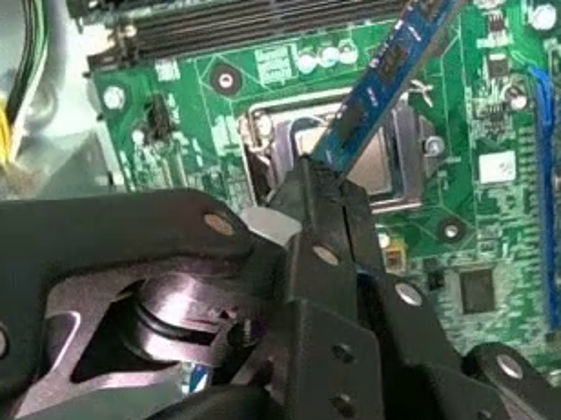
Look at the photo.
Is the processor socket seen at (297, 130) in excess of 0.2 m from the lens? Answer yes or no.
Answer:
Yes.
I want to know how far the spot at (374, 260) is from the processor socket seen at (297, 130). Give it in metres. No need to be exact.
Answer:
0.14
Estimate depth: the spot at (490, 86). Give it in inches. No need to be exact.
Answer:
10
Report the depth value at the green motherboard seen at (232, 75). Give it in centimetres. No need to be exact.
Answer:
27
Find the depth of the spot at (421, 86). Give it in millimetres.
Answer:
265
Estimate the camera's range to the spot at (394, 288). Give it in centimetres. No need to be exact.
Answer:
13
